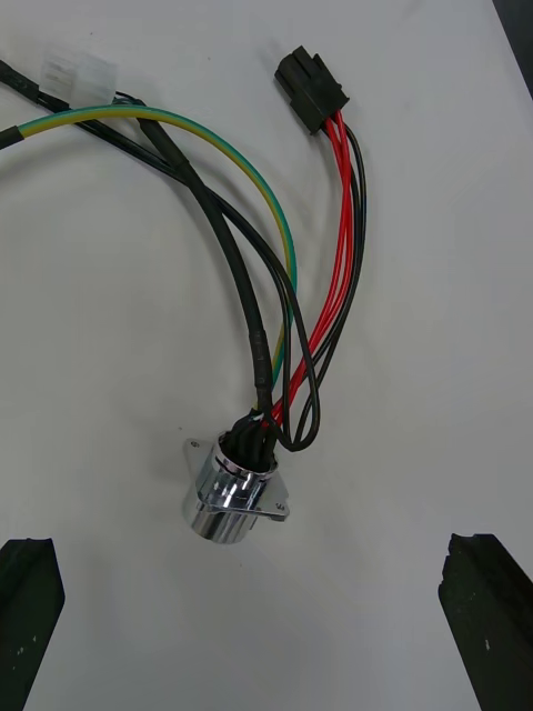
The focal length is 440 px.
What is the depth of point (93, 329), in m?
0.144
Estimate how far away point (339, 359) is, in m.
0.167
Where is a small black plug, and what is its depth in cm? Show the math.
Pixel: (308, 91)
Edge pixels: (286, 57), (330, 117)
Size in the image = √((330 − 286)² + (117 − 57)²) = 74 px
True size ≈ 2.5 cm
Distance from the camera = focal length × true size / size in the image = 440 × 2.5 / 74 = 14.9 cm
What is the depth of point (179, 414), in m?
0.153
